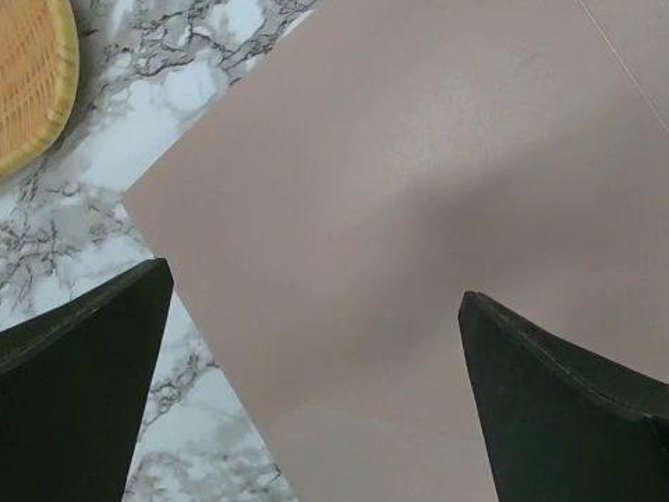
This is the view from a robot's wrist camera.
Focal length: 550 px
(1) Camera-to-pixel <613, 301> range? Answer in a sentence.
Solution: From the look of it, pixel <613, 301> is 20.5 centimeters from the camera.
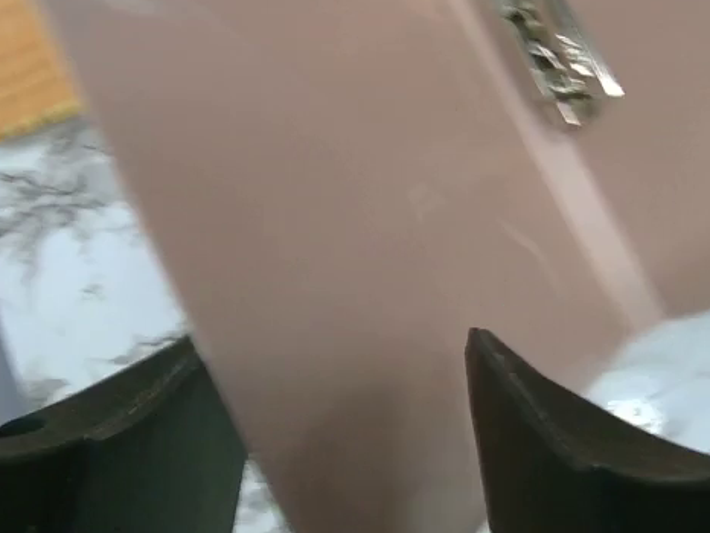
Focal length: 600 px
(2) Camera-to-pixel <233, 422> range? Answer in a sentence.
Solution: From the look of it, pixel <233, 422> is 12.2 centimeters from the camera.
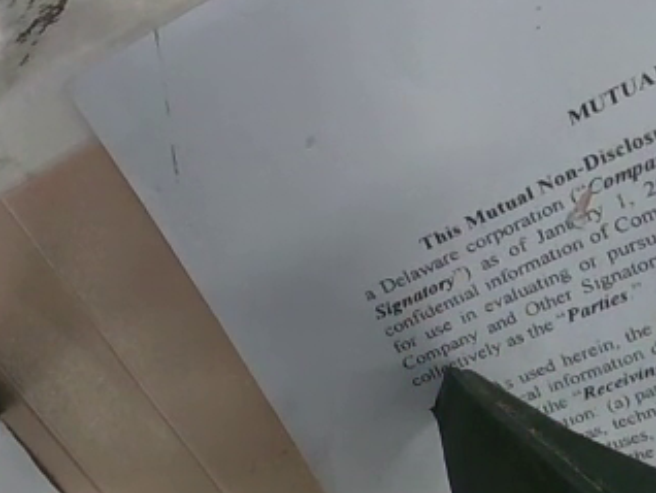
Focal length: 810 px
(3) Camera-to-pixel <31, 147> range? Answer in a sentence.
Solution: From the look of it, pixel <31, 147> is 13.0 centimeters from the camera.
